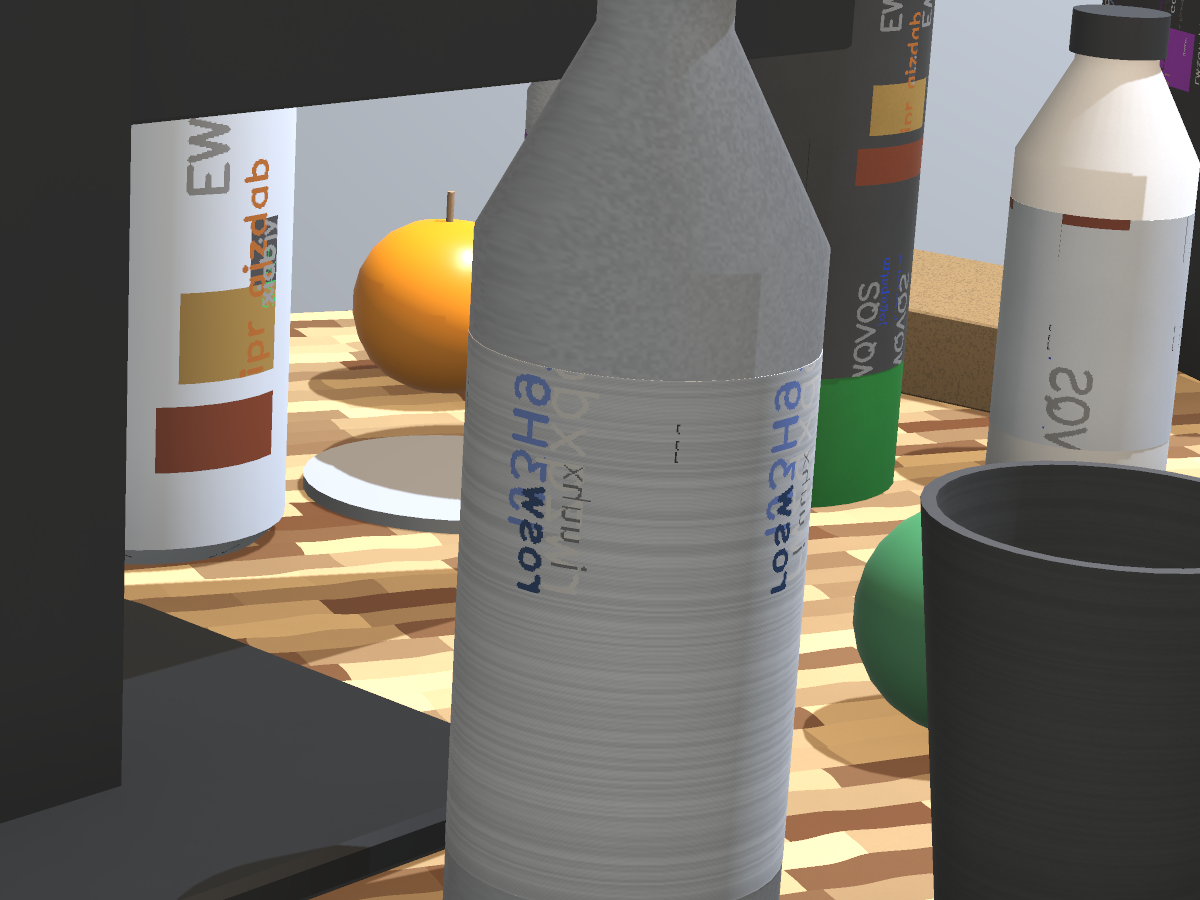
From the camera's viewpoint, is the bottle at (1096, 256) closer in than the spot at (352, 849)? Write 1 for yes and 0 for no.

0

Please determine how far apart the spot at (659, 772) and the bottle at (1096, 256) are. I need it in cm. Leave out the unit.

39

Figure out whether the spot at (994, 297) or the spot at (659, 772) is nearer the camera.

spot at (659, 772)

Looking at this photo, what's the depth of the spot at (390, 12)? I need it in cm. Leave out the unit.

68

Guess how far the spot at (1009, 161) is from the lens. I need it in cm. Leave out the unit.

372

